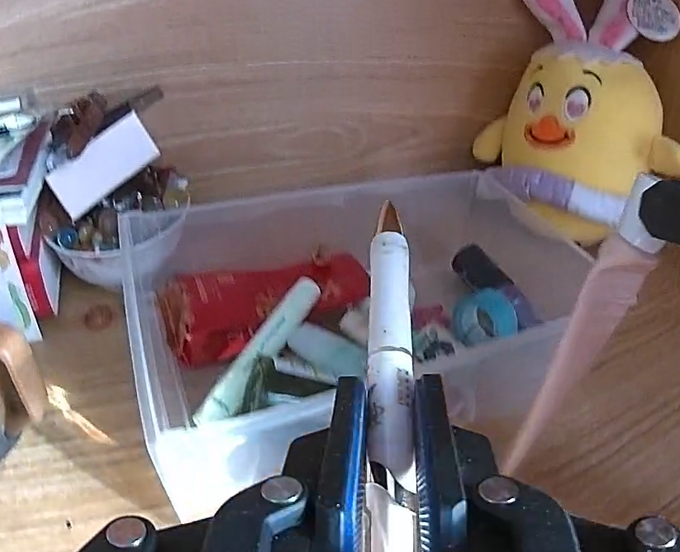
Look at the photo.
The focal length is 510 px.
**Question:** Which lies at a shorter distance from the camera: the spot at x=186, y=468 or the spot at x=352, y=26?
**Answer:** spot at x=186, y=468

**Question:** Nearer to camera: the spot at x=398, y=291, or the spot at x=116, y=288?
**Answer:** spot at x=398, y=291

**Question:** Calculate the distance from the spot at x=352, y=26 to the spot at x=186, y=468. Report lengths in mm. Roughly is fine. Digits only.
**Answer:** 344

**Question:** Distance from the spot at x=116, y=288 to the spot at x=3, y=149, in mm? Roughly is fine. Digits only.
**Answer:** 132

